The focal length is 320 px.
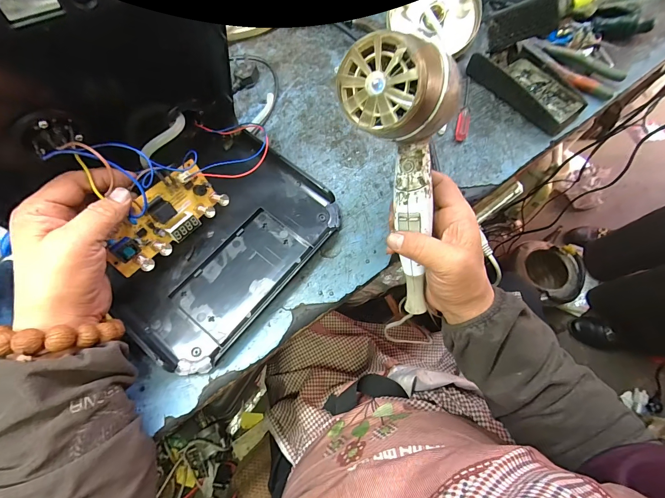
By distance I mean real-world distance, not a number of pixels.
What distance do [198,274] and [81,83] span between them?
0.211m

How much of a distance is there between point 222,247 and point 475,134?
36.9 cm

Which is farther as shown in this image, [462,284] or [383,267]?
[383,267]

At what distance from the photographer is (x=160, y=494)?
93.7 cm

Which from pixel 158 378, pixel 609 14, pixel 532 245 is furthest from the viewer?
pixel 532 245

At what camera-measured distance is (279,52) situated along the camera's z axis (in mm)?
507

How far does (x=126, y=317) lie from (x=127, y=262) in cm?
6.2

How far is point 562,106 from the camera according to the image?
1.523ft

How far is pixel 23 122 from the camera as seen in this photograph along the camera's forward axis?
252 millimetres

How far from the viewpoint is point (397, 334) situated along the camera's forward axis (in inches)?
26.57

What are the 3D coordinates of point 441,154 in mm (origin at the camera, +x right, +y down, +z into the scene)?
(147, -128, 435)

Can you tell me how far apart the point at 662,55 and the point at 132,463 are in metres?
0.886

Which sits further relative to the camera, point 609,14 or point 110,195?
point 609,14

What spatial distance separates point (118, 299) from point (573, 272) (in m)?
1.240

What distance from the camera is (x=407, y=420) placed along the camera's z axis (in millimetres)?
362

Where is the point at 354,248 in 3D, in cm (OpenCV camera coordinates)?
(2.6, -0.1, 38.4)

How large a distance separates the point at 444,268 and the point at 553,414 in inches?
7.16

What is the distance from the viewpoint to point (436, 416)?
1.217 ft

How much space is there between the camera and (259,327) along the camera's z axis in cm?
34.7

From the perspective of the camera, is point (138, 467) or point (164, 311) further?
point (164, 311)

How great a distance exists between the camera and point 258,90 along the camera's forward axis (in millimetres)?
477

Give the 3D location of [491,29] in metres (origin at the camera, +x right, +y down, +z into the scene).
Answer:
(0.218, -0.301, 0.443)

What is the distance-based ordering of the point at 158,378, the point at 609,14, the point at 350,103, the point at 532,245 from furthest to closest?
the point at 532,245 → the point at 609,14 → the point at 158,378 → the point at 350,103
